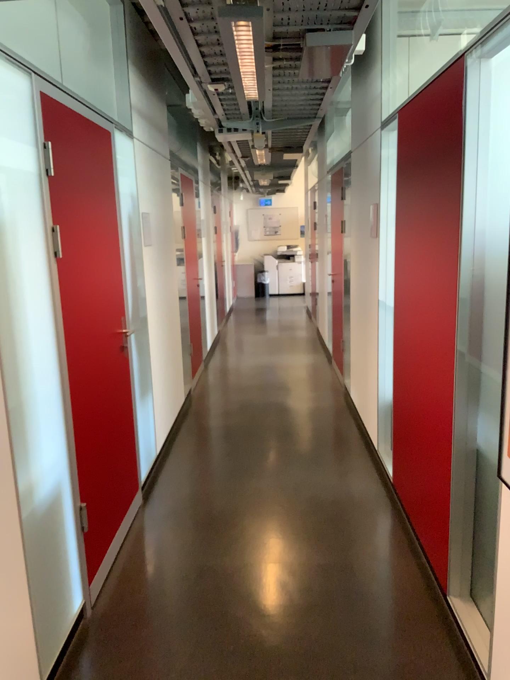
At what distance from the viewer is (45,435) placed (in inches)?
79.2

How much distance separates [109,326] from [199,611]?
1.38m

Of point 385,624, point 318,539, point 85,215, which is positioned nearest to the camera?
point 385,624

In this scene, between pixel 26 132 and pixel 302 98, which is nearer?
pixel 26 132

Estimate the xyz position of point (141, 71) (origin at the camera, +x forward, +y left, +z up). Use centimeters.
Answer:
(353, 70, 162)

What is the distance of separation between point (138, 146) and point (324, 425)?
2.49 m

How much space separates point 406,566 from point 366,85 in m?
3.05

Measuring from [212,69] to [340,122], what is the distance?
2534 millimetres

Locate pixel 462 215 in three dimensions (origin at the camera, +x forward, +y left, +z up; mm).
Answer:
(2062, -757, 427)

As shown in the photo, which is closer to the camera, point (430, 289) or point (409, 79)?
point (430, 289)

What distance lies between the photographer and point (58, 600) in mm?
2090

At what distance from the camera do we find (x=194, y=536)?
297 centimetres

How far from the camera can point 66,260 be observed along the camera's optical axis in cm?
226

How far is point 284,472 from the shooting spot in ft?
12.1

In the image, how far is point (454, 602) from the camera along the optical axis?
2244mm

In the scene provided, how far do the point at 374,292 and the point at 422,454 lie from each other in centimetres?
138

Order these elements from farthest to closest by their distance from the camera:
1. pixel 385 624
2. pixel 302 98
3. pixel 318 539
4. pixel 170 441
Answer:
pixel 170 441
pixel 302 98
pixel 318 539
pixel 385 624

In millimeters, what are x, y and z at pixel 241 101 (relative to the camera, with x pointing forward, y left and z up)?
(3252, 70, 1328)

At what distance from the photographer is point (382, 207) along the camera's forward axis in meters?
3.46

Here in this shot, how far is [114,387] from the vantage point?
2.91 m

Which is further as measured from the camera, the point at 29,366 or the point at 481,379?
the point at 481,379

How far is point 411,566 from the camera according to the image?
2637mm

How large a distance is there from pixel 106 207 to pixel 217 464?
1.90 meters
